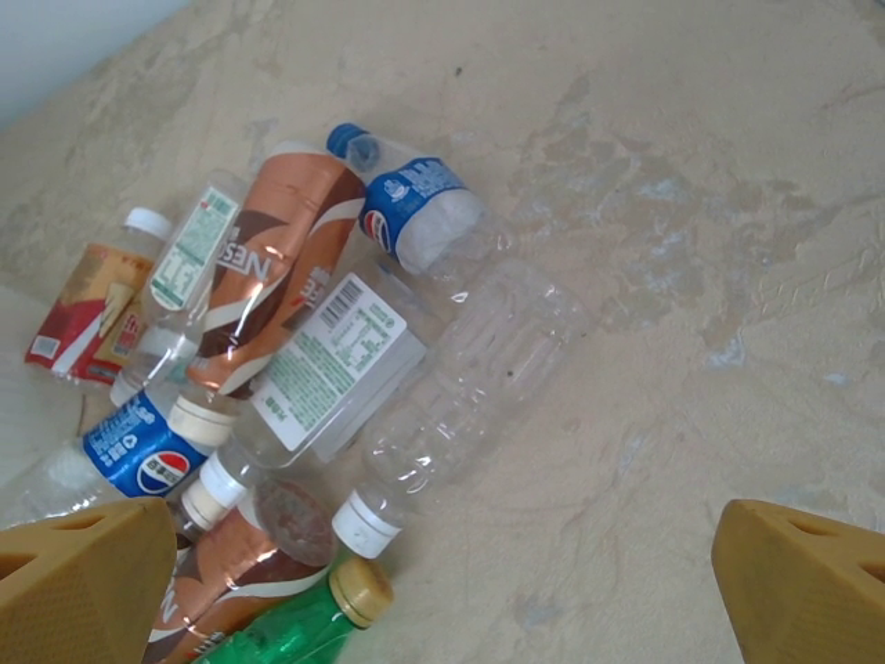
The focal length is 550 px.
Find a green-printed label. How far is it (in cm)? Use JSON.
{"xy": [188, 256], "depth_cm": 32.5}
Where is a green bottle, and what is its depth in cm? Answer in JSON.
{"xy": [306, 630], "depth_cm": 25.2}
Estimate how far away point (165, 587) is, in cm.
9.4
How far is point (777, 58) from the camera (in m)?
0.313
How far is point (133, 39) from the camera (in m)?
0.523
